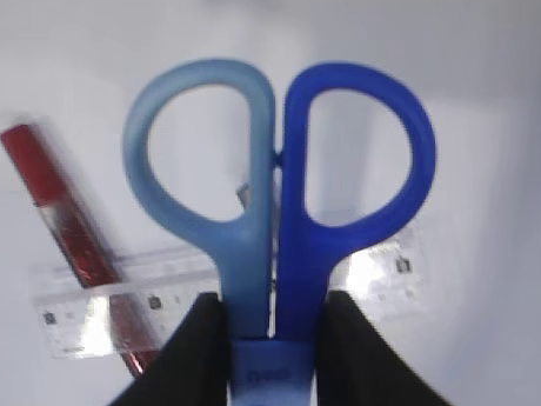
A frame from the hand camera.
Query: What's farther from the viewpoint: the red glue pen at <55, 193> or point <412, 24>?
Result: The red glue pen at <55, 193>
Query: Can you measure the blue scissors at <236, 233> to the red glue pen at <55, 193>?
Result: ~15.5 cm
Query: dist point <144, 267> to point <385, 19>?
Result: ~14.0 cm
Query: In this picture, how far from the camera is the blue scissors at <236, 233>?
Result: ~10.6 cm
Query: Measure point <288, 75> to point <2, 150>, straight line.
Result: ~12.8 cm
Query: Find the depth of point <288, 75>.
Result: ~21.0 cm
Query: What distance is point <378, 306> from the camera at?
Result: ~21.3 cm
